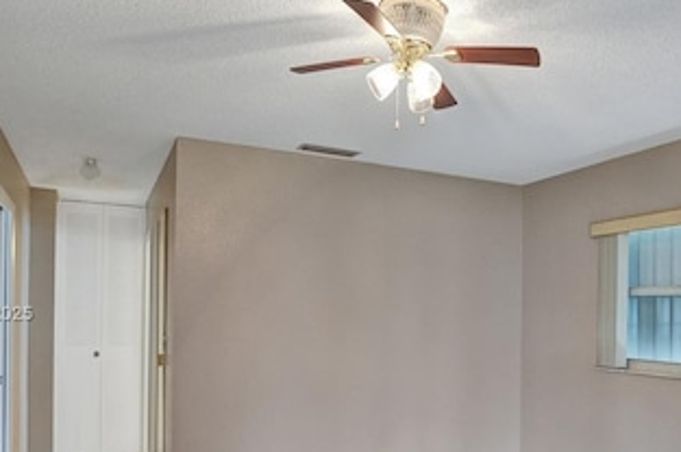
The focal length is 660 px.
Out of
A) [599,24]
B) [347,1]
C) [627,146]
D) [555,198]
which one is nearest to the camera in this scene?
[347,1]

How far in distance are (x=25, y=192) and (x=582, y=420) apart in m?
4.61

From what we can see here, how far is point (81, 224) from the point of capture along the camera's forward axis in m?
6.59

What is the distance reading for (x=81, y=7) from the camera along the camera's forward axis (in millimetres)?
2618

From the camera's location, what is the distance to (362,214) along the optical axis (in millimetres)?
4735

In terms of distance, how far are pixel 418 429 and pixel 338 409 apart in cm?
65

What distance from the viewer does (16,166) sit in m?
5.12

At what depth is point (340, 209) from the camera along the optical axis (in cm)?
468

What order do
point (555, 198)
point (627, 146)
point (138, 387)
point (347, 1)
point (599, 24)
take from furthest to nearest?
point (138, 387) → point (555, 198) → point (627, 146) → point (599, 24) → point (347, 1)

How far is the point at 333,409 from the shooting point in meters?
4.46

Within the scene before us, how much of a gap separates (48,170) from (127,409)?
2397mm

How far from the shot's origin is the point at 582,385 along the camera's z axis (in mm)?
4330

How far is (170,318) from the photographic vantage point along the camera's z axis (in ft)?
14.1

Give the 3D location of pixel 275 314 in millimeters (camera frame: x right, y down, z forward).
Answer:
(-402, 588, 4415)

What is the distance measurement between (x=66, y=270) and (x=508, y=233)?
3.99 metres

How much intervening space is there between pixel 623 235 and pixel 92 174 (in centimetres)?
389

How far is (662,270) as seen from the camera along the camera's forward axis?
394 centimetres

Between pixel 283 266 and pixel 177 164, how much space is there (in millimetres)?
885

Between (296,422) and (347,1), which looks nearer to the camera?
(347,1)

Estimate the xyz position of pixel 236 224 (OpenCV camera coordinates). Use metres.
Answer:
(-0.63, 0.01, 4.41)

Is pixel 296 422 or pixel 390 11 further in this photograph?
pixel 296 422

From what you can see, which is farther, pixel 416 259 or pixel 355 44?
pixel 416 259

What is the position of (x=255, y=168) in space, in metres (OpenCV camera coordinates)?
(-0.51, -0.35, 4.49)
